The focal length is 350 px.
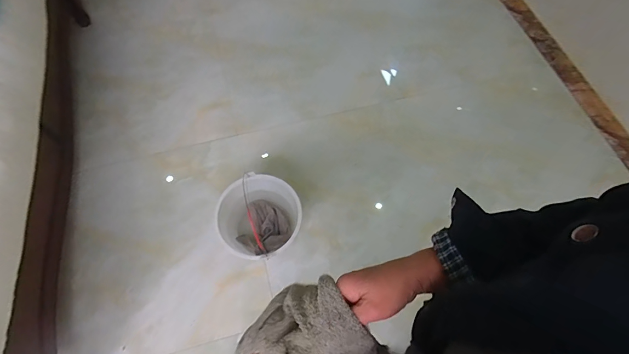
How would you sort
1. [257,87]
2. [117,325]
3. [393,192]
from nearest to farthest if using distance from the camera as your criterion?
[117,325] → [393,192] → [257,87]

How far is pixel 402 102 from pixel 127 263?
4.402ft

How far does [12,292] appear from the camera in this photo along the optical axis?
0.86m

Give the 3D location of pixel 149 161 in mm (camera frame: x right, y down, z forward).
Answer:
(-681, -62, 1435)

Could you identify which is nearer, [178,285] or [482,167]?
[178,285]

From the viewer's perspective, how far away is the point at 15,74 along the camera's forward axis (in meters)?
1.09

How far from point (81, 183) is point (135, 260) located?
37.6 cm

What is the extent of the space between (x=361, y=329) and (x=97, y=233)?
1.24 metres

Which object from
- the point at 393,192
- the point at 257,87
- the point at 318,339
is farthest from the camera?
the point at 257,87

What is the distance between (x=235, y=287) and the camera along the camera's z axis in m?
1.30

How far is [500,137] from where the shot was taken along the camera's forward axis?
5.504 feet

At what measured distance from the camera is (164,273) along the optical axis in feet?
4.19

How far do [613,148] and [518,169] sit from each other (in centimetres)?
44.6

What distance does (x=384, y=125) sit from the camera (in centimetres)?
161.2

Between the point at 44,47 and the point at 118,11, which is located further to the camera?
the point at 118,11

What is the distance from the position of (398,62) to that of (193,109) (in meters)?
1.04

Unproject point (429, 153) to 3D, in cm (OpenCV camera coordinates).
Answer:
(53.2, -10.8, 160.8)

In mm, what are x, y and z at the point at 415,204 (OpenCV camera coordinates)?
(442, 119, 1517)

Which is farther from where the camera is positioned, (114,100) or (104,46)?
(104,46)

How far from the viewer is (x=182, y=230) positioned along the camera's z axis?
1.36 m

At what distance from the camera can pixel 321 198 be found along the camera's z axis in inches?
56.87

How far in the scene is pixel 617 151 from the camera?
1611 millimetres

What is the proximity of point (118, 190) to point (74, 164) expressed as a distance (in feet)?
0.70
